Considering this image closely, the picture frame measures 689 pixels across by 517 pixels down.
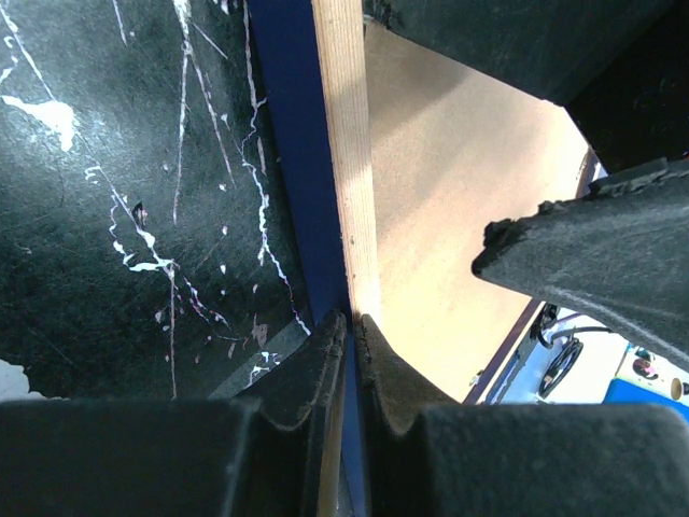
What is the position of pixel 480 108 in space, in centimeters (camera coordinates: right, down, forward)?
(5.6, -6.2, 19.0)

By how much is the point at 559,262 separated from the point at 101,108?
80mm

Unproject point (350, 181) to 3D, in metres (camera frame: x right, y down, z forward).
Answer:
(0.002, -0.020, 0.119)

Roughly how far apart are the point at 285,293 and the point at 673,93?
0.123 metres

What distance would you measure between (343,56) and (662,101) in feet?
0.301

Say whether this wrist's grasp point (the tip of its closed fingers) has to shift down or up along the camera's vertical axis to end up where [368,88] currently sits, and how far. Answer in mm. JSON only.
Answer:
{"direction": "up", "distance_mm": 67}

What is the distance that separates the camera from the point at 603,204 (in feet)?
0.212

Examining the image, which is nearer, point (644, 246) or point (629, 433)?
point (629, 433)

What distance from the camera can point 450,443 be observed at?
3.2 centimetres

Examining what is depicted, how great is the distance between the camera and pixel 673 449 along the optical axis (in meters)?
0.031

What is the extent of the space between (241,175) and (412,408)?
69mm

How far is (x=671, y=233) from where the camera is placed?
6.4 cm

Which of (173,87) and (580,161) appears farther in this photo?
(580,161)

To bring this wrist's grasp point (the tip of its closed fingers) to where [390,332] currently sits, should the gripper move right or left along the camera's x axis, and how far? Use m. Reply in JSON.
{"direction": "right", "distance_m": 0.019}

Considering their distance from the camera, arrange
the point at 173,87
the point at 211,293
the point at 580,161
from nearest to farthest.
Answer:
the point at 173,87, the point at 211,293, the point at 580,161

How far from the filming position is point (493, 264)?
6.9 cm

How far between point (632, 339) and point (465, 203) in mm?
140

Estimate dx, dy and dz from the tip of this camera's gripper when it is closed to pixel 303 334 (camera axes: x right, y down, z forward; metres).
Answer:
(-0.015, 0.007, 0.011)

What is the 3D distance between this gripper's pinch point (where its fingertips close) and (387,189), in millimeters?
45

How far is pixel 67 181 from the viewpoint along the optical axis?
82 millimetres

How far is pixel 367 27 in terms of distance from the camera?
0.394ft

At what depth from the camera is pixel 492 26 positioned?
118 millimetres

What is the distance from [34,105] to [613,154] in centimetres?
14.3

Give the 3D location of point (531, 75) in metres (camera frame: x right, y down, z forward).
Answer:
(0.054, -0.053, 0.134)

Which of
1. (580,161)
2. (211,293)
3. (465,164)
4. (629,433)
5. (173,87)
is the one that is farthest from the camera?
(580,161)

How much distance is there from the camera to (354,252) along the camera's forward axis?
0.432ft
